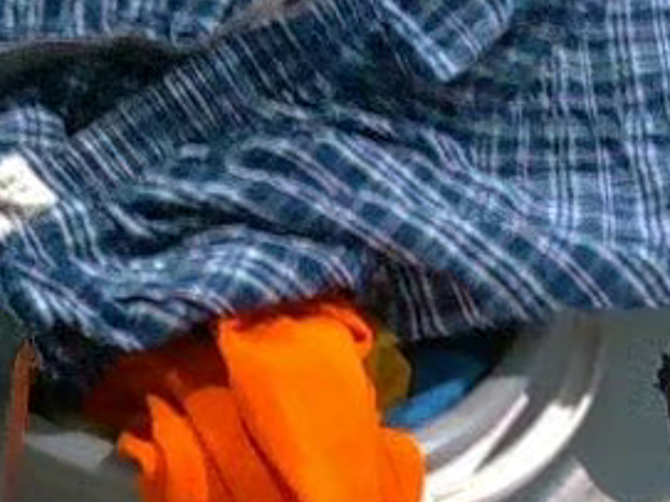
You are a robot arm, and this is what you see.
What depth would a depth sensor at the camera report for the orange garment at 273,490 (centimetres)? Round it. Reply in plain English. About 33 cm.
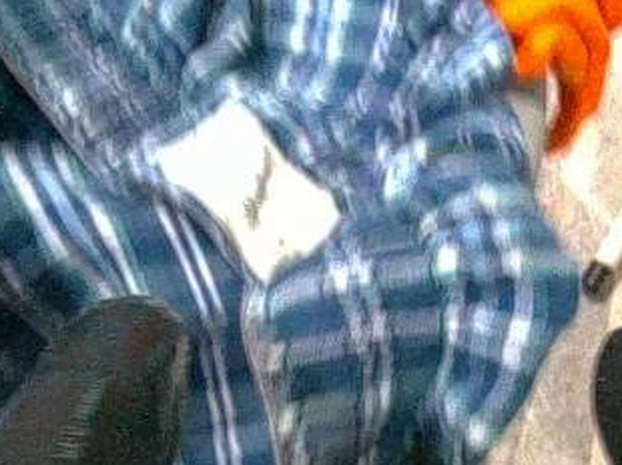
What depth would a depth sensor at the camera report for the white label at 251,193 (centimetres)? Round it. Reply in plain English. About 18 cm.
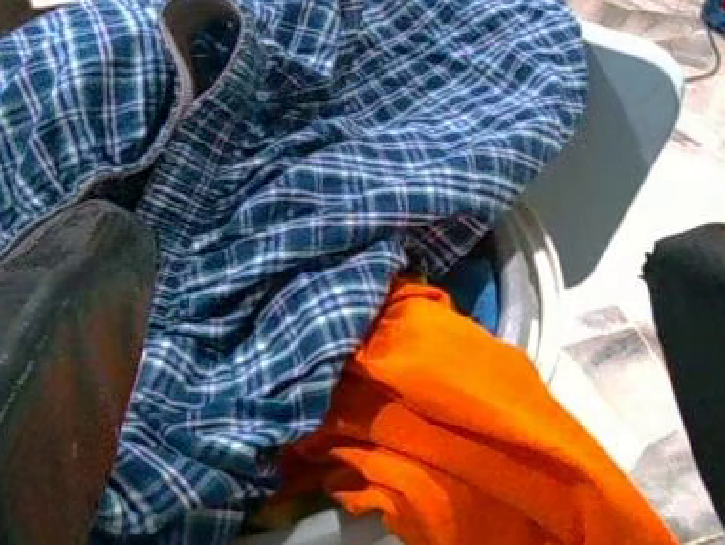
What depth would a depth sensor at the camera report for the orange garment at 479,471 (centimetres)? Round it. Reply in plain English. About 30 cm.
